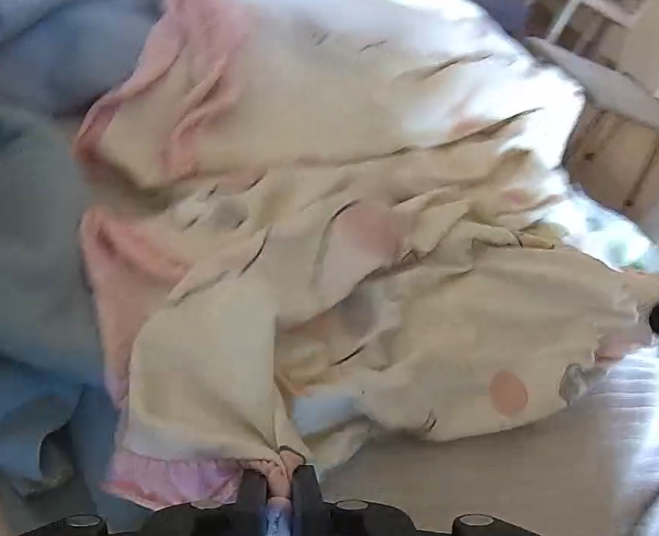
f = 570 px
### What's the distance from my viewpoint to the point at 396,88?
Its depth is about 384 mm.

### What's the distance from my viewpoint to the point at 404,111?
Its depth is about 377 mm.

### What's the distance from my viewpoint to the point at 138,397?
Its depth is about 163 mm.

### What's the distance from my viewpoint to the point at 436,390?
Its depth is about 230 mm.

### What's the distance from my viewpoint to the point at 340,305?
Its depth is about 247 mm.

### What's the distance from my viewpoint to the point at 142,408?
Its depth is about 160 mm.

